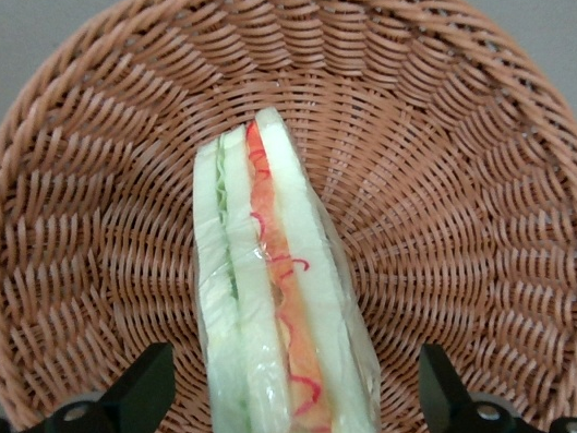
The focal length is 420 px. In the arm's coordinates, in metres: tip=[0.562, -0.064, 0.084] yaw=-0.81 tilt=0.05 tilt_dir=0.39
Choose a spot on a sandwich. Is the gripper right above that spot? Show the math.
Sandwich: at (275, 277)
Going straight down, the gripper lands at: (299, 351)
Error right in the picture ≈ -0.006 m
Error up in the picture ≈ 0.034 m
Picture right, in the arm's axes = (cos(yaw), sin(yaw)) = (cos(-0.81), sin(-0.81)) = (0.689, -0.724)
Picture up, in the arm's axes = (-sin(yaw), cos(yaw)) = (0.724, 0.689)
Move = error right * picture right + error up * picture up = -0.006 * (0.689, -0.724) + 0.034 * (0.724, 0.689) = (0.020, 0.028) m
Goal = tip + move = (0.562, -0.064) + (0.020, 0.028) = (0.582, -0.036) m
Length of the move = sqrt(0.020^2 + 0.028^2) = 0.034 m
Lined up (within 0.02 m)? 0.034 >= 0.02, so no
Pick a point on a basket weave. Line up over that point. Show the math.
Basket weave: at (470, 167)
Going straight down, the gripper lands at: (299, 351)
Error right in the picture ≈ 0.090 m
Error up in the picture ≈ 0.069 m
Picture right, in the arm's axes = (cos(yaw), sin(yaw)) = (cos(-0.81), sin(-0.81)) = (0.689, -0.724)
Picture up, in the arm's axes = (-sin(yaw), cos(yaw)) = (0.724, 0.689)
Move = error right * picture right + error up * picture up = 0.090 * (0.689, -0.724) + 0.069 * (0.724, 0.689) = (0.112, -0.018) m
Goal = tip + move = (0.562, -0.064) + (0.112, -0.018) = (0.674, -0.082) m
Length of the move = sqrt(0.112^2 + (-0.018)^2) = 0.113 m
Lined up before moving (within 0.02 m)? 0.113 >= 0.02, so no
